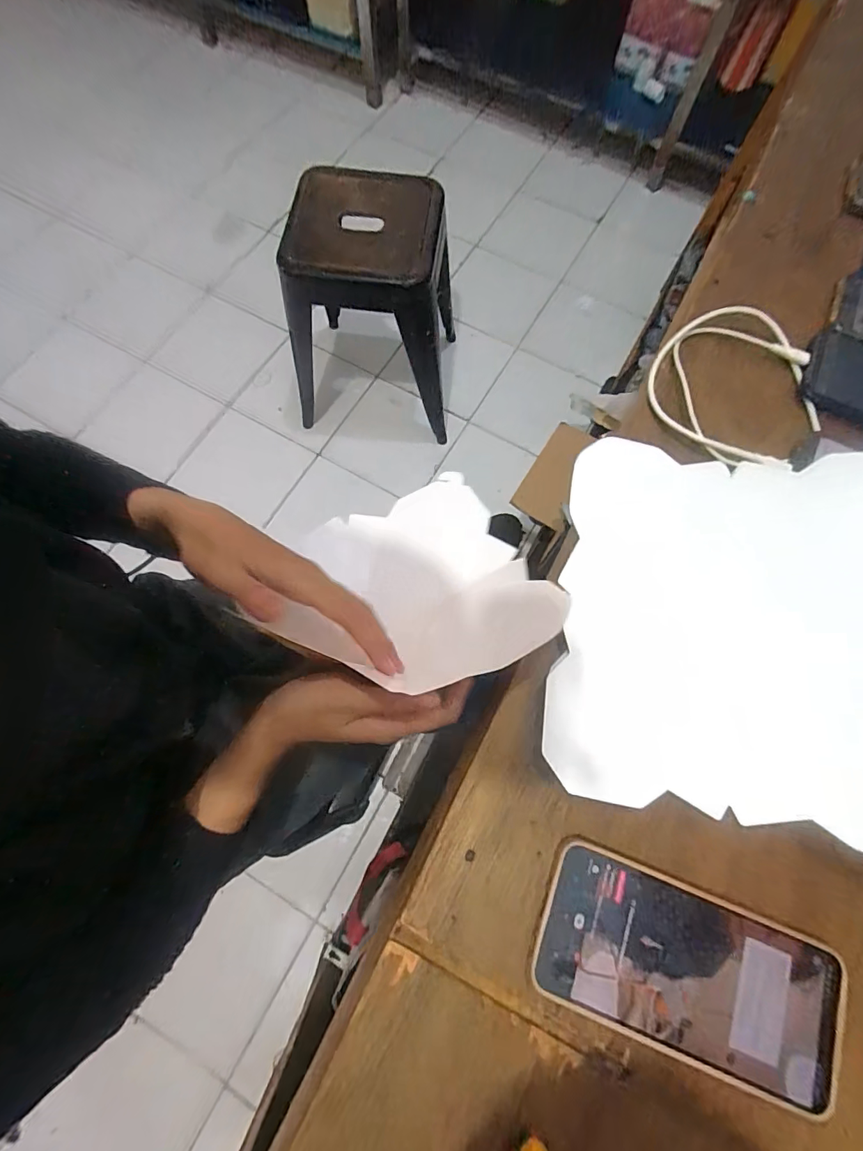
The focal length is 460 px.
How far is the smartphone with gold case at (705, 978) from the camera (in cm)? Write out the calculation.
Opposite edges: (544, 911), (836, 1040)
True size ≈ 17.9 cm
Size in the image = √((836 − 544)² + (1040 − 911)²) = 319 px
Distance = focal length × true size / size in the image = 460 × 17.9 / 319 = 25.8 cm
